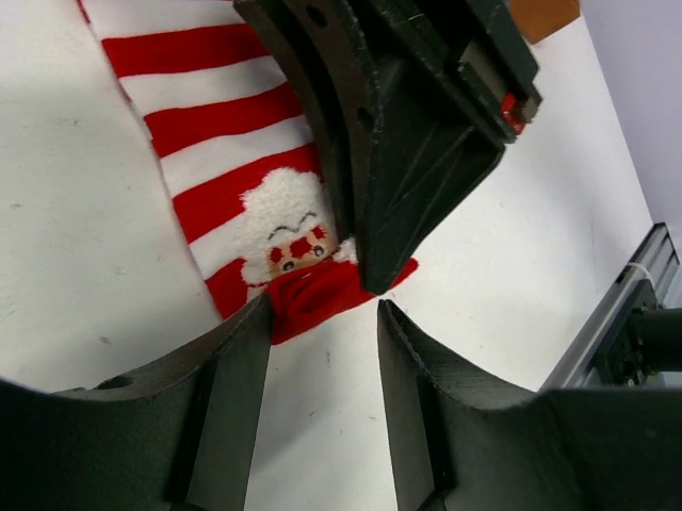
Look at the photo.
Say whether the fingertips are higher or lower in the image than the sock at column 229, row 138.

lower

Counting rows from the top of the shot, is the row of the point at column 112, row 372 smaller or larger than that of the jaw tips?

larger

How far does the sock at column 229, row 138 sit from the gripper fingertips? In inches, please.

3.2 inches

